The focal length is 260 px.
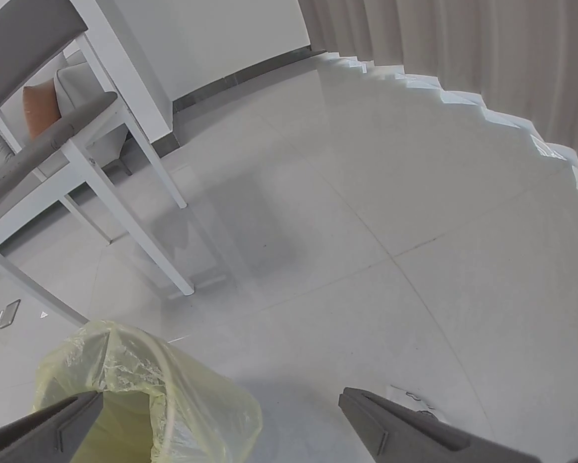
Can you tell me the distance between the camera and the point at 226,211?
75.5 centimetres

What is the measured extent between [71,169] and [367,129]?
0.893m

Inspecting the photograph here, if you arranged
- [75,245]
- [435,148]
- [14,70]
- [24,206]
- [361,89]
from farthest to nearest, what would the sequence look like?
1. [361,89]
2. [75,245]
3. [435,148]
4. [14,70]
5. [24,206]

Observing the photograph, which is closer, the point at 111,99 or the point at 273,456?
the point at 273,456

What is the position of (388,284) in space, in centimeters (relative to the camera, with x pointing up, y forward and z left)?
(-9.6, 49.6, -19.5)

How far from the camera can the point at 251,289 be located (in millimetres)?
544

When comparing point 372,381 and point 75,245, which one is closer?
point 372,381

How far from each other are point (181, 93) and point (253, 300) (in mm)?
1755

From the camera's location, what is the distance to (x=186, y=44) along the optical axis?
146.9cm

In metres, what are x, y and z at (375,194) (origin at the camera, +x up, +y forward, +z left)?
(0.096, 0.675, -0.222)

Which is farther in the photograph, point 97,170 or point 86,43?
point 86,43

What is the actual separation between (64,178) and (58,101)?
0.955 meters

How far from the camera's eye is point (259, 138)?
3.434 feet

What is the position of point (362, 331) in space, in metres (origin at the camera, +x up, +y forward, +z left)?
(-0.170, 0.440, -0.135)

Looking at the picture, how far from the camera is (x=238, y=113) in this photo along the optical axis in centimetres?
133.3

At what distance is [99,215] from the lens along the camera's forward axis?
3.237 ft

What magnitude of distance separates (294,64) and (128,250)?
1.773 meters

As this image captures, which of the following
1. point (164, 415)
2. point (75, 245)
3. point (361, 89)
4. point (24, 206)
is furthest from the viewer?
point (361, 89)

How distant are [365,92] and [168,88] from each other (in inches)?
51.93

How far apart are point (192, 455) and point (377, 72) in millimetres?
1689

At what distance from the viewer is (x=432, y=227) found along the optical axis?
1.861 ft

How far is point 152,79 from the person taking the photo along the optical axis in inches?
50.34

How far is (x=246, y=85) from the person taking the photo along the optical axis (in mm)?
1707
